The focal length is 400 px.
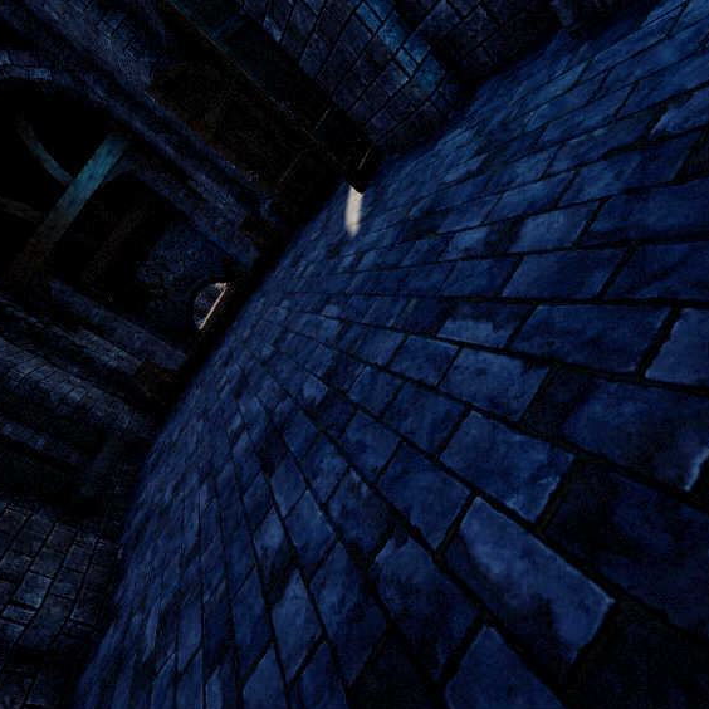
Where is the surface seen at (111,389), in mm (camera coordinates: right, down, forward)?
(-4918, 706, 7993)

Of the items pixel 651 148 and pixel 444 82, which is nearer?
pixel 651 148

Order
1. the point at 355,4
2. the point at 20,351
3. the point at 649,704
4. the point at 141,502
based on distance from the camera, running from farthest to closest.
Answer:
1. the point at 20,351
2. the point at 141,502
3. the point at 355,4
4. the point at 649,704

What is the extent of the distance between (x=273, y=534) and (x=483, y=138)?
7.72 feet

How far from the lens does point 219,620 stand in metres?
1.57

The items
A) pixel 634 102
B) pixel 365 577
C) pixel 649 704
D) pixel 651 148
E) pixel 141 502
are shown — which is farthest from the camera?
pixel 141 502

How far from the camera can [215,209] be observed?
14533mm

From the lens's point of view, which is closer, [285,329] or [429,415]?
[429,415]

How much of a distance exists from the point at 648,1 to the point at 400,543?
2364 mm

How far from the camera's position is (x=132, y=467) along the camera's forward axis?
5647 millimetres

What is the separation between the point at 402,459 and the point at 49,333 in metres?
9.20

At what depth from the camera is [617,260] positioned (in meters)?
1.06

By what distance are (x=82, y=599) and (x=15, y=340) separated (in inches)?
255

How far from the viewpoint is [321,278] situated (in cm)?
352

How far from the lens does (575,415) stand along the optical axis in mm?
899

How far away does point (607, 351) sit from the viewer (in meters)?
0.93

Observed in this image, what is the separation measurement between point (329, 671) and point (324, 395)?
3.88ft

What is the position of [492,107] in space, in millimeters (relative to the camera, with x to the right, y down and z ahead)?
(847, -1523, 2538)

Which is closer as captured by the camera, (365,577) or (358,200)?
(365,577)

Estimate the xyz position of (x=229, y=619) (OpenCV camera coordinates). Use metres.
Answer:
(-0.48, 1.02, 1.52)

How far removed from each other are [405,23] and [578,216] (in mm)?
2511

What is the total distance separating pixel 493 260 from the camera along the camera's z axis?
1.52 meters

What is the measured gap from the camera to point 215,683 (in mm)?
1352
